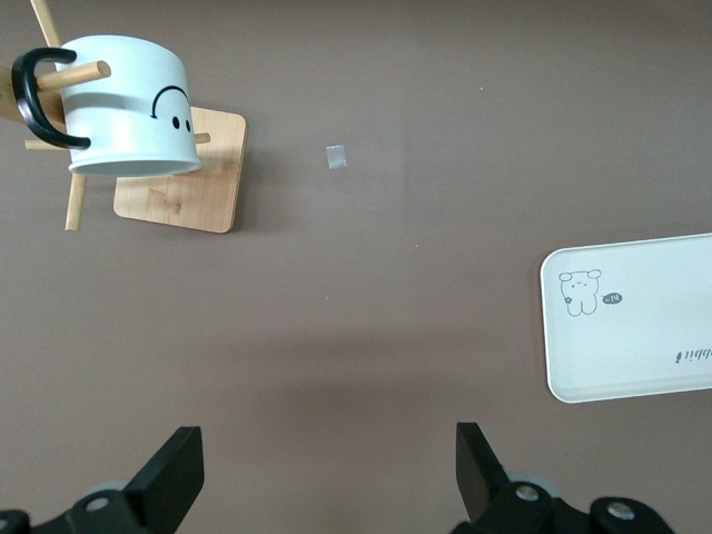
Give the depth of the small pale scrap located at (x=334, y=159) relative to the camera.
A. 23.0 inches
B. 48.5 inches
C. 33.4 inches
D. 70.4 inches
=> A
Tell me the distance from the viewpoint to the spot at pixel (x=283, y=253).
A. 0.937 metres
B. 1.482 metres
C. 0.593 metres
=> C
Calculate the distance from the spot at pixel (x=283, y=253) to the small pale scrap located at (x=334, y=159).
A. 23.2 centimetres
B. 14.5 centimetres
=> B
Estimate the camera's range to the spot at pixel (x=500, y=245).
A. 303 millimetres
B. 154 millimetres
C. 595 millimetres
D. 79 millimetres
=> C
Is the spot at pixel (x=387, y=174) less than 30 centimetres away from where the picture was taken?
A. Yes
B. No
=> B
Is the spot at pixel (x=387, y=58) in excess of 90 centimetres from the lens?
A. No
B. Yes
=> A
